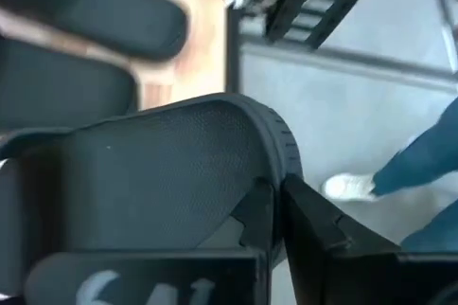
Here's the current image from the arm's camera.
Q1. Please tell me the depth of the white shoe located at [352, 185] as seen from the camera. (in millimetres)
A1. 1230 millimetres

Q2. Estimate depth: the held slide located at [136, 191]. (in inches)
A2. 6.4 inches

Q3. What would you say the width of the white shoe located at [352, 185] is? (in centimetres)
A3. 11.1 centimetres

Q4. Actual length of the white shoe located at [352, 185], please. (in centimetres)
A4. 21.3 centimetres

